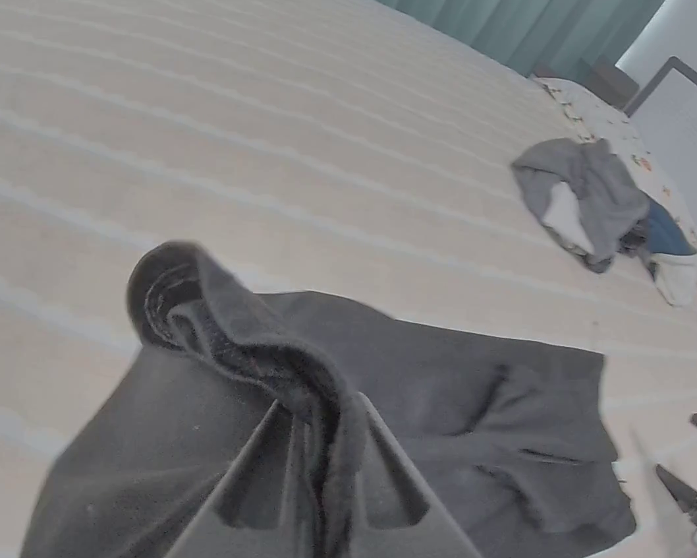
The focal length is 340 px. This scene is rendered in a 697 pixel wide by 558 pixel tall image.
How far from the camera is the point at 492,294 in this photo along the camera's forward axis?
364 mm

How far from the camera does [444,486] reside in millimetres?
227

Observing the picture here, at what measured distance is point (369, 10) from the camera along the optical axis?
827 mm

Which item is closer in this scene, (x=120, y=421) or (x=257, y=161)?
(x=120, y=421)

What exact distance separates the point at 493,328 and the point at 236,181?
0.958 ft

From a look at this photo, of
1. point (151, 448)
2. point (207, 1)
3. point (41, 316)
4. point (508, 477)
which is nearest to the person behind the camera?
point (151, 448)

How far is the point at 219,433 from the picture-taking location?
16.0 centimetres

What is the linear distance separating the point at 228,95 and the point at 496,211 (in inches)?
15.21

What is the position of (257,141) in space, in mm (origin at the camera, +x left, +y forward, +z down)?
(98, 339, -146)

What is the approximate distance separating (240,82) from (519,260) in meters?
0.428

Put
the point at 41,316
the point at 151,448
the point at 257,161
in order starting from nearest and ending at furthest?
the point at 151,448 → the point at 41,316 → the point at 257,161

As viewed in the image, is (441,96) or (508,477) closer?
(508,477)

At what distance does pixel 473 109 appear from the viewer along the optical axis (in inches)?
25.41

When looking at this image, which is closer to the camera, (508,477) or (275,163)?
(508,477)

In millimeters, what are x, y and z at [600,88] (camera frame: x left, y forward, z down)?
(-1201, 1232, -822)

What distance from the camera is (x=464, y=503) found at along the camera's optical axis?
22.4cm

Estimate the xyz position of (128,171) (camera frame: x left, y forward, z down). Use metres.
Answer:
(0.195, 0.257, -0.090)

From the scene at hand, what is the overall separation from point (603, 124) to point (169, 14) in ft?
3.998

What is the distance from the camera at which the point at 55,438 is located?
0.152 m

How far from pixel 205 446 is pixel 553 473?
28.0cm

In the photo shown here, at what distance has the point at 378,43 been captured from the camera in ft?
2.151

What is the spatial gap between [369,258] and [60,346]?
256 mm

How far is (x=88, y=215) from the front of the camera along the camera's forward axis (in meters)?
0.224
